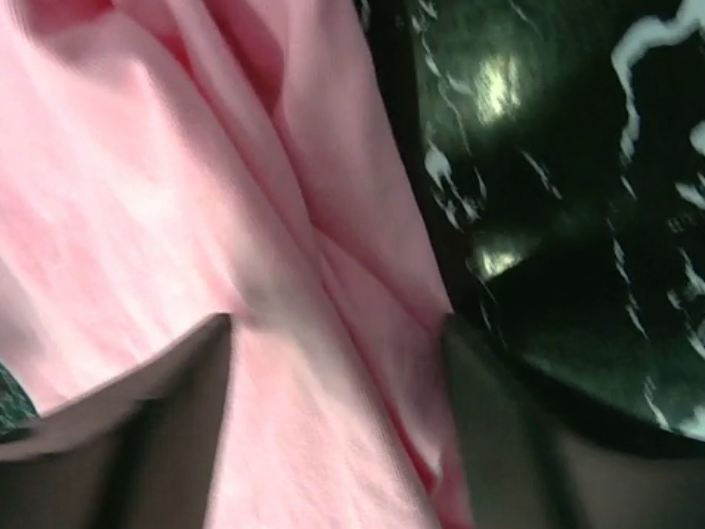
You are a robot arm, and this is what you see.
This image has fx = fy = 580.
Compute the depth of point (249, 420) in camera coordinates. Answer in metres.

0.170 metres or so.

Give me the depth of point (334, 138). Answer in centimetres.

It's roughly 12.2 centimetres from the lens.

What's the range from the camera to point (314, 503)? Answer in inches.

Around 6.5 inches.

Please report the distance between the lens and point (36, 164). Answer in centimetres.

18.9 centimetres or so.

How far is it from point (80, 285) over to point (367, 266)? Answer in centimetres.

I get 12.8 centimetres.

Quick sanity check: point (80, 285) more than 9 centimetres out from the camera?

Yes

